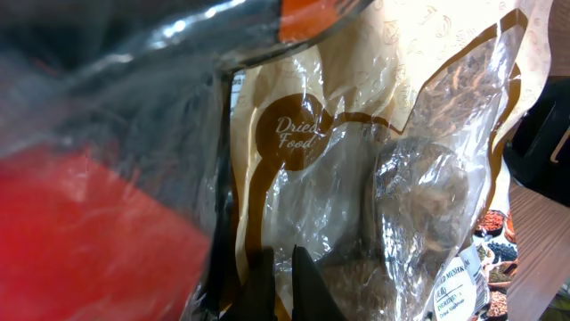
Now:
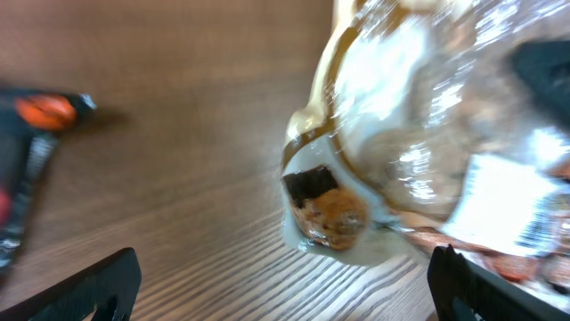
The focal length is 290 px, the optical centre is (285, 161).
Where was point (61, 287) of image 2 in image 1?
on the gripper
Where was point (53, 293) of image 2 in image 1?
on the gripper
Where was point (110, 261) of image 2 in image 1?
on the gripper
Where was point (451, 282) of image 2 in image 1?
on the gripper
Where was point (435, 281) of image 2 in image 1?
on the gripper
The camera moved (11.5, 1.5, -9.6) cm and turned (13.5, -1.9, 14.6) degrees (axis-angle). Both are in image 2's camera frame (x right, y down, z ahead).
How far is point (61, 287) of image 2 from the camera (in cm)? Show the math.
Same point in image 1: it moves with the camera, so can't triangulate
Estimated depth ≈ 6.8 cm
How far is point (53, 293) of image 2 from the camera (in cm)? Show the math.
Same point in image 1: it moves with the camera, so can't triangulate
Estimated depth ≈ 6.5 cm
